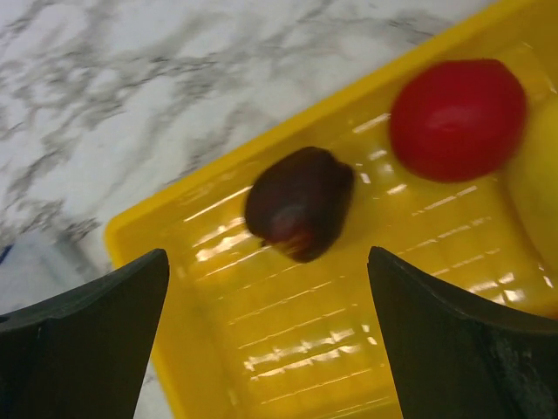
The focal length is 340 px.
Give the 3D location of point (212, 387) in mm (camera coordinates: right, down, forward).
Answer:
(-61, 156, 302)

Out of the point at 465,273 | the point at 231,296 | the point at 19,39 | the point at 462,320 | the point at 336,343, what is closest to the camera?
the point at 462,320

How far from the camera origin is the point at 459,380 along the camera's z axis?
74 millimetres

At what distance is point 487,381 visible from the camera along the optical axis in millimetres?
64

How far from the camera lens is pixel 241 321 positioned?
0.314 meters

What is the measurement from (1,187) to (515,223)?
528 millimetres

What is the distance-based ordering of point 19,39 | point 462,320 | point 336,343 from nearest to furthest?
point 462,320
point 336,343
point 19,39

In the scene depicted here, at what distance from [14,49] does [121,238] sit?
29.4cm

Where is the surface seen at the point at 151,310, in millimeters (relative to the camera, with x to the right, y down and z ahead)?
(-49, 37, 129)

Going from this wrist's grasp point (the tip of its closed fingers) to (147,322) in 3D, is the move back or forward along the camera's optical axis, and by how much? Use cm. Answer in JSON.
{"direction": "back", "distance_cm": 2.4}

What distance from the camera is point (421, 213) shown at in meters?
0.269

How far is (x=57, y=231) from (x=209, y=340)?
215 millimetres

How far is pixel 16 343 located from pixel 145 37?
0.352 m

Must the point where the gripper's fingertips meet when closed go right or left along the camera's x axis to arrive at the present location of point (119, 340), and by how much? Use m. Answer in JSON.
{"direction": "left", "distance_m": 0.043}

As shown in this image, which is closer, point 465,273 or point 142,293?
point 142,293

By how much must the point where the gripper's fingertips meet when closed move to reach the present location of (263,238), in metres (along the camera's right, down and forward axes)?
(-0.006, -0.001, 0.086)

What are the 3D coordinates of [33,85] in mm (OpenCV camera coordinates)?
(-281, -142, 383)

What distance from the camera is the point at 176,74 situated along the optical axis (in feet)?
1.086

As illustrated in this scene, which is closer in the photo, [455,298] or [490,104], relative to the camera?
[455,298]

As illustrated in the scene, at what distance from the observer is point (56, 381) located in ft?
0.246

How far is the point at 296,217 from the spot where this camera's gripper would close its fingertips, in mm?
76

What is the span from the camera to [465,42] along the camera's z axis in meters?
0.206

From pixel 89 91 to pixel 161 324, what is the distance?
0.258 m

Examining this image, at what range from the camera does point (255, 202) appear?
0.241 metres

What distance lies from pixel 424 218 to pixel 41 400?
258 mm

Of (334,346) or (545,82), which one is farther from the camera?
(334,346)

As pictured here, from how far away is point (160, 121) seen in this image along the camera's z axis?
1.107ft
